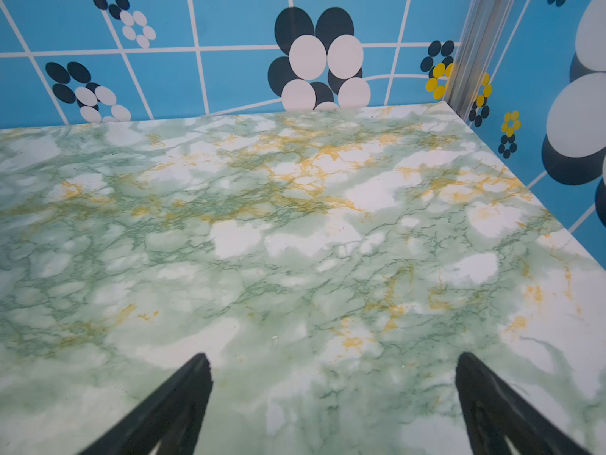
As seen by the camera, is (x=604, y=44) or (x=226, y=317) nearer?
(x=226, y=317)

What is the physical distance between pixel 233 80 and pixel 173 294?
0.309m

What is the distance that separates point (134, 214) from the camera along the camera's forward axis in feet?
0.836

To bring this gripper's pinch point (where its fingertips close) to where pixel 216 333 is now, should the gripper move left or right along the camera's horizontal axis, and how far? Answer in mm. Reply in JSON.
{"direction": "left", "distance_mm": 64}

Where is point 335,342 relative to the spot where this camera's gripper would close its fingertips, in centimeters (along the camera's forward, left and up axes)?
(7.2, -1.4, -2.3)

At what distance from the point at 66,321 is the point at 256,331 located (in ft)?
0.433

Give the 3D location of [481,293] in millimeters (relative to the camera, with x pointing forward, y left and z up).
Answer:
(181, -134, -46)

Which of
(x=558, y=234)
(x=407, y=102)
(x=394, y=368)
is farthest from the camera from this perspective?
(x=407, y=102)

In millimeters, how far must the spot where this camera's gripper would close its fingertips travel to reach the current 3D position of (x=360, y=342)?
81

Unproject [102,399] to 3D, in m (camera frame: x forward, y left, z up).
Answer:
(0.160, 0.114, -0.092)

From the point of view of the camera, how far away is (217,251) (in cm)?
22.1

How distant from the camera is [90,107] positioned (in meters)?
0.394

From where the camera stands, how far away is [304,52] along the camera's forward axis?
0.362 metres

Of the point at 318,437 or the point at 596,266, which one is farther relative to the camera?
the point at 596,266

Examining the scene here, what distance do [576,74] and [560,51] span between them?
34 mm

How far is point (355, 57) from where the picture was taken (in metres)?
0.369

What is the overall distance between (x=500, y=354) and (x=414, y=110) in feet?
1.071

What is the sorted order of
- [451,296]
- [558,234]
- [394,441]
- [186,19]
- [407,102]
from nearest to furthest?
[394,441]
[451,296]
[558,234]
[186,19]
[407,102]

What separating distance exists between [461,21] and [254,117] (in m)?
0.330

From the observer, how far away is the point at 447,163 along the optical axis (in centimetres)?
28.3

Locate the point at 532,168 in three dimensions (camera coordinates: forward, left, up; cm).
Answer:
(30.2, -29.8, 7.2)

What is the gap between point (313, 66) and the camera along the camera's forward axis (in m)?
0.374

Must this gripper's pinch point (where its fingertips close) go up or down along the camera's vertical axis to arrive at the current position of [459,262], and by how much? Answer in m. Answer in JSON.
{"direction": "up", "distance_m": 0.021}

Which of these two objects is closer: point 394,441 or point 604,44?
point 394,441

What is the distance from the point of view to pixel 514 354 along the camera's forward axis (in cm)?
15.4

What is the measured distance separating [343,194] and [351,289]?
0.331 ft

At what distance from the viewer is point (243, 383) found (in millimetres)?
158
